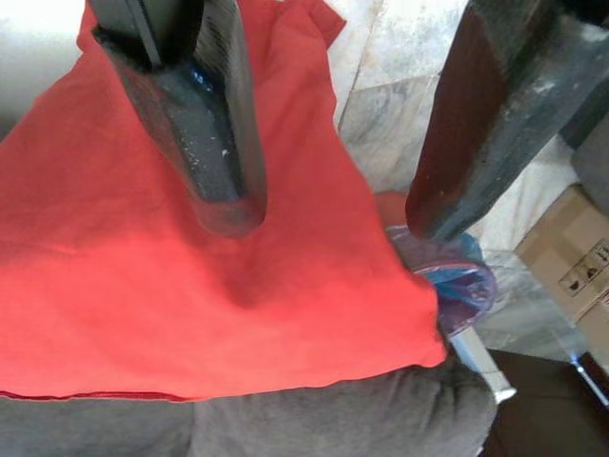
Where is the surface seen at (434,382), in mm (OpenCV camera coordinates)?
(106, 124, 310)

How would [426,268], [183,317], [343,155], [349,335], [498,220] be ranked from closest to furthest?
1. [183,317]
2. [349,335]
3. [343,155]
4. [426,268]
5. [498,220]

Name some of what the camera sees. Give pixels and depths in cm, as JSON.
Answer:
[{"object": "pillow", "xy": [172, 276], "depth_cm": 20.6}]

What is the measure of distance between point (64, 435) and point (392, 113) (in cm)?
68.3

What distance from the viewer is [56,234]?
0.671 feet

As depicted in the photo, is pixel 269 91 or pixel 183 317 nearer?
pixel 183 317

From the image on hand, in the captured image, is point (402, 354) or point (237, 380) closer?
point (237, 380)

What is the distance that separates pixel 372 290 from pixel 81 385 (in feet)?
0.592

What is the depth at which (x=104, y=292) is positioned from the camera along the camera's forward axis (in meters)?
0.201

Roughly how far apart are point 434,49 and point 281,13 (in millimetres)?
283

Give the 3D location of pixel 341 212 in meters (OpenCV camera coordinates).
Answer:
(0.024, -0.014, 0.270)

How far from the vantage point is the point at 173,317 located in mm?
206

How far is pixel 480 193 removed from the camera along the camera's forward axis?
0.234 feet

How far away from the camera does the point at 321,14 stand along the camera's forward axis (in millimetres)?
534

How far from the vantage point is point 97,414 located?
38.5cm

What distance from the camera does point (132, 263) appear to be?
205 mm

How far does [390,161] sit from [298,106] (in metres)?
0.460

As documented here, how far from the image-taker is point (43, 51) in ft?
1.748
